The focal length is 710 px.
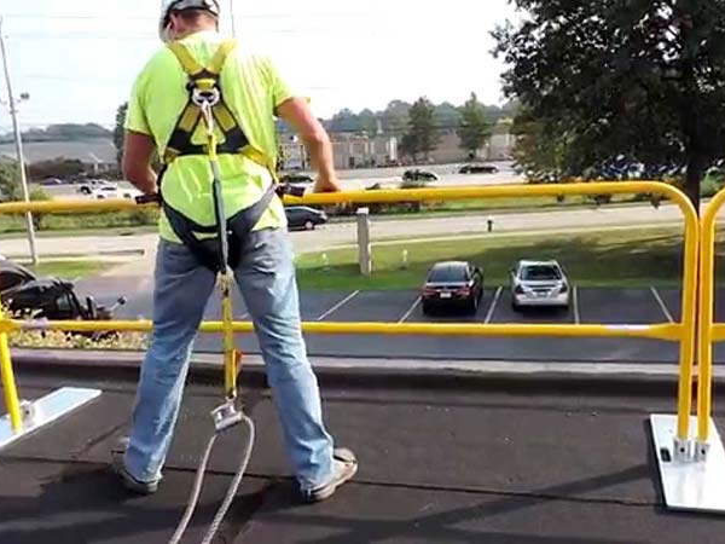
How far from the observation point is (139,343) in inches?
316

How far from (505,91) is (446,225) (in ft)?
47.1

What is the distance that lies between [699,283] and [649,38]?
65.4 feet

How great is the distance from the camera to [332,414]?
123 inches

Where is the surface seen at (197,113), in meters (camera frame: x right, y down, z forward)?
(-0.49, -0.48, 2.15)

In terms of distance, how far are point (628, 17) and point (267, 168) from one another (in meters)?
19.0

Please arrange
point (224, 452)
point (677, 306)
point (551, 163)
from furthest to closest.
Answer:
point (551, 163) → point (677, 306) → point (224, 452)

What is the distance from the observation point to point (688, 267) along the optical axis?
7.48 feet

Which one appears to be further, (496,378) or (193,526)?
(496,378)

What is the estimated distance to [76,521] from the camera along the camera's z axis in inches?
94.3

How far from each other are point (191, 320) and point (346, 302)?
717 inches

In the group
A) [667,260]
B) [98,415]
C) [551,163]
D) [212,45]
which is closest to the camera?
[212,45]

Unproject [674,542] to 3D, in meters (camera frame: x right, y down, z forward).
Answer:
(0.92, 0.79, 2.02)

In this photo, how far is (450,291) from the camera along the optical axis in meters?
17.6

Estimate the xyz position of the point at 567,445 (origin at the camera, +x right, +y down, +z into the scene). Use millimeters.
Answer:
(779, 660, 2651)

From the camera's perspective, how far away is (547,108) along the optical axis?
21.7m

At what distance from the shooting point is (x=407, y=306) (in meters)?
19.6

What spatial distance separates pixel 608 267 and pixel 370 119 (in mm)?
51695

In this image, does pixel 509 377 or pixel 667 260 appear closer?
pixel 509 377

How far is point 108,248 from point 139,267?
666 centimetres

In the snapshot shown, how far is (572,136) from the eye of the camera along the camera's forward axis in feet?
72.9

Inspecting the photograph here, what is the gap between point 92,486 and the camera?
8.63ft

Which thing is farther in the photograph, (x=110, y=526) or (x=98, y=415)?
(x=98, y=415)
